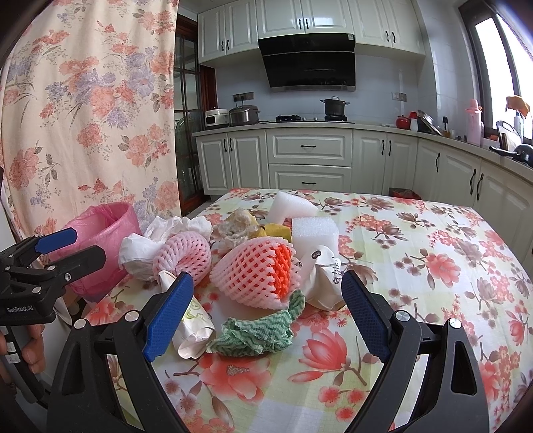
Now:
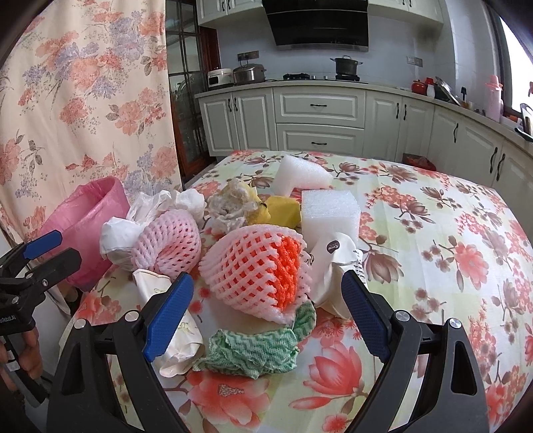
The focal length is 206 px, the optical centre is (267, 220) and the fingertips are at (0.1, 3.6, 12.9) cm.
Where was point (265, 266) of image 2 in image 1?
[266, 263]
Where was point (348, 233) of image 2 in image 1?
[329, 246]
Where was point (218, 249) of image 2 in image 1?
[228, 258]
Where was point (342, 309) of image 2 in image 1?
[326, 302]
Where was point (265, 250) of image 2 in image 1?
[266, 251]
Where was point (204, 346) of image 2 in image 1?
[216, 331]
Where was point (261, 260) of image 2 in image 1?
[263, 259]
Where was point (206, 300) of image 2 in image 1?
[215, 302]
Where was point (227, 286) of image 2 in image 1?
[236, 282]
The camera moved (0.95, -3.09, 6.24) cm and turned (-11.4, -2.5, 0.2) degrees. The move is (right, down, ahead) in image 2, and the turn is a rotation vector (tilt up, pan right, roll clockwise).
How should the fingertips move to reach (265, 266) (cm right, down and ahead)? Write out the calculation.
In image 1: (266, 263)
Lens distortion: small
With the camera's turn undone = (266, 263) rotated by (11.4, 2.5, -0.2) degrees = (275, 221)
Disparity in y = 221 - 266 = -45 px
Pixels from centre = 221 - 220 = 1 px
Depth = (focal length * move down - pixels from centre * move ahead) / disparity = (206 * (-3.09) - 1 * 6.24) / (-45) = (-636.54 - 6.24) / (-45) = -642.78 / (-45) = 14.3 cm
Right of the camera = (x - centre x) * depth / focal length = (265 - 267) * 14.3 / 206 = -0.1 cm
Down from the camera = (y - centre y) * depth / focal length = (266 - 220) * 14.3 / 206 = 3.2 cm
Offset = (right, down, depth) - fingertips = (-0.1, 3.2, 14.3) - (0.1, 3.6, 12.9) = (-0.2, -0.4, 1.4) cm
If I closed now, would that point be between the fingertips? maybe
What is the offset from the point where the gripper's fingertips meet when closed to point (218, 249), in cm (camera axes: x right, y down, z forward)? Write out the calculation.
In image 1: (228, 258)
Lens distortion: small
With the camera's turn undone = (228, 258) rotated by (11.4, 2.5, -0.2) degrees = (238, 217)
Disparity in y = 217 - 249 = -32 px
Pixels from centre = 217 - 220 = -3 px
Depth = (focal length * move down - pixels from centre * move ahead) / disparity = (206 * (-3.09) - (-3) * 6.24) / (-32) = (-636.54 - (-18.72)) / (-32) = -617.82 / (-32) = 19.3 cm
Right of the camera = (x - centre x) * depth / focal length = (218 - 267) * 19.3 / 206 = -4.6 cm
Down from the camera = (y - centre y) * depth / focal length = (249 - 220) * 19.3 / 206 = 2.7 cm
Offset = (right, down, depth) - fingertips = (-4.6, 2.7, 19.3) - (0.1, 3.6, 12.9) = (-4.7, -0.9, 6.4) cm
If I closed now, would that point be between the fingertips? no
